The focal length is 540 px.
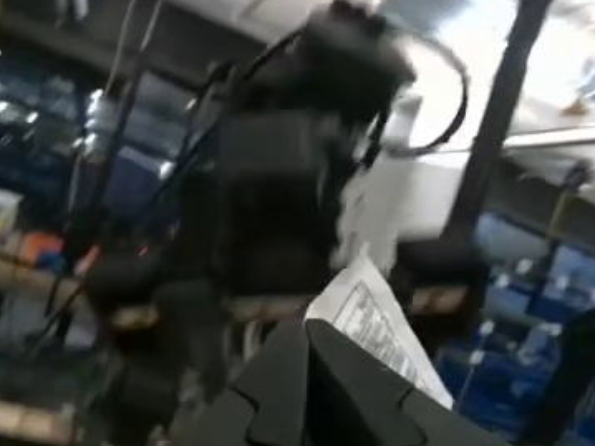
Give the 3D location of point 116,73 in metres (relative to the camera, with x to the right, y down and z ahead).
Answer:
(-1.464, -1.200, 4.296)

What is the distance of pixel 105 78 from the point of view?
4.253 meters

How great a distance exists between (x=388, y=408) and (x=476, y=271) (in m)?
0.198

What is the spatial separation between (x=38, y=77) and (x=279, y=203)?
14.508 ft

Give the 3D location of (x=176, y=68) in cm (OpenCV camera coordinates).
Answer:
(-102.9, -129.5, 453.8)

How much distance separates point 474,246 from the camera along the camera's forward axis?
0.255m

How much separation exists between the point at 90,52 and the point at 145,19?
1.762ft

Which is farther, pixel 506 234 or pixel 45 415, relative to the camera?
pixel 506 234

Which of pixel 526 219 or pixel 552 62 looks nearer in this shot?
pixel 552 62

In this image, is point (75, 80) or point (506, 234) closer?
point (75, 80)

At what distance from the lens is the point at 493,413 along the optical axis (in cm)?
458.0

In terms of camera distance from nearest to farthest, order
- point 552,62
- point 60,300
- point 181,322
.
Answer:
point 181,322, point 60,300, point 552,62

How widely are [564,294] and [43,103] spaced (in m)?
4.743

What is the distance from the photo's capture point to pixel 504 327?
482.2 centimetres

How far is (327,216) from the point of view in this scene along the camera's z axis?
25.1 cm

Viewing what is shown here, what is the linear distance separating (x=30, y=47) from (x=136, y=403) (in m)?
4.160

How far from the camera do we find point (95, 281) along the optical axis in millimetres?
247

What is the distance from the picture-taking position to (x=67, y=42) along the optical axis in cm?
413.0

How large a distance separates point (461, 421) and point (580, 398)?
0.746 m

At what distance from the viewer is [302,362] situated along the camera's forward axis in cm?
8.3

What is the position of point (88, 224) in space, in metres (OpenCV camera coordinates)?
(-0.804, 0.007, 2.010)

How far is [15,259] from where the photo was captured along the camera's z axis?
74.56 inches

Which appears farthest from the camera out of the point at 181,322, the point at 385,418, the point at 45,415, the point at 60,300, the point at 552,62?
the point at 552,62
